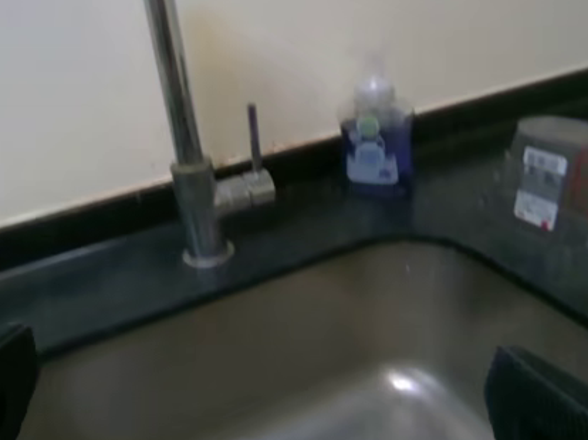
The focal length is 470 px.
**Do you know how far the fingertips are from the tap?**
33.1 centimeters.

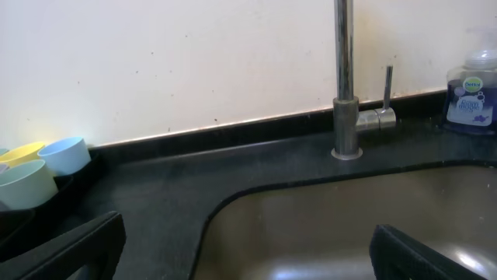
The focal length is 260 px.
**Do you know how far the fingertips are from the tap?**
34.7 centimeters.

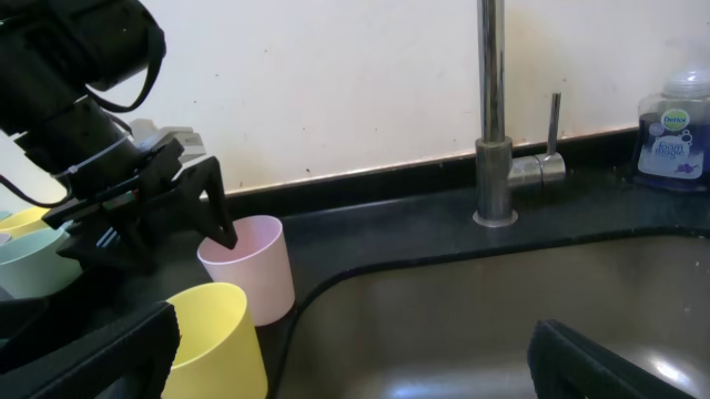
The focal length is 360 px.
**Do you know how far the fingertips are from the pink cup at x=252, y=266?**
22.6 centimeters.

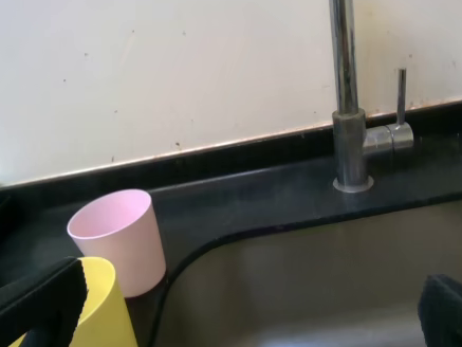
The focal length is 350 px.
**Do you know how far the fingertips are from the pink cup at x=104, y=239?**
23.6 centimeters.

